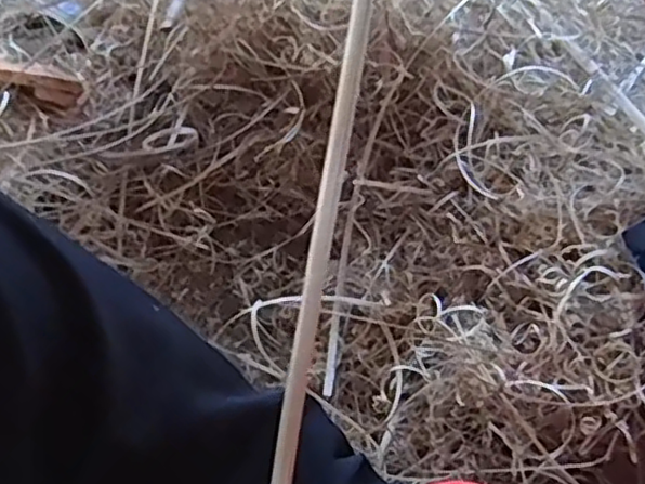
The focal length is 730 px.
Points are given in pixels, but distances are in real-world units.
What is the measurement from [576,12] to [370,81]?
0.306 metres

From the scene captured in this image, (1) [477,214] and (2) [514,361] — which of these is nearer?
(2) [514,361]

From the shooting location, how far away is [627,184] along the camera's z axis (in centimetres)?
75.7

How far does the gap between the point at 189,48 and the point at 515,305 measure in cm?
48.5

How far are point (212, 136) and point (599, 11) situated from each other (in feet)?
1.713

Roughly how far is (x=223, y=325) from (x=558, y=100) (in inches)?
17.88

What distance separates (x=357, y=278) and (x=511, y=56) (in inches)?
12.30

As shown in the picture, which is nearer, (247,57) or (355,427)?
(355,427)

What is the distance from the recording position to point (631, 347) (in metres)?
0.656

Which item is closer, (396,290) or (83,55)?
(396,290)

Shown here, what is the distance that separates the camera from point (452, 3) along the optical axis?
87.8 centimetres

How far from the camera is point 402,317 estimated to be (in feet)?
2.502

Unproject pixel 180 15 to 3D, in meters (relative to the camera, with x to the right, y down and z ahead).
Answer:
(-0.168, -0.268, 0.905)

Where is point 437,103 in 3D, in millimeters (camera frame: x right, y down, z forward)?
(131, -156, 833)

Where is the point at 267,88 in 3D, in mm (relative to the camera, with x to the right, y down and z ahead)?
(-62, -176, 862)

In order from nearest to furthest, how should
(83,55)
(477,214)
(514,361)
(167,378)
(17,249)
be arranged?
(17,249), (167,378), (514,361), (477,214), (83,55)

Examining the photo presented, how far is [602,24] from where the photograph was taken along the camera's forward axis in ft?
3.079

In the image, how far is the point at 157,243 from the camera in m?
0.875

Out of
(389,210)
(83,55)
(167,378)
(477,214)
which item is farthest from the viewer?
(83,55)

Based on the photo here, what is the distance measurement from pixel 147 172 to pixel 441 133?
0.353m

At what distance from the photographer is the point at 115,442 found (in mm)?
348

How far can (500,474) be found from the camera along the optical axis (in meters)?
0.664

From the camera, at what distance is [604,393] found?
0.623m
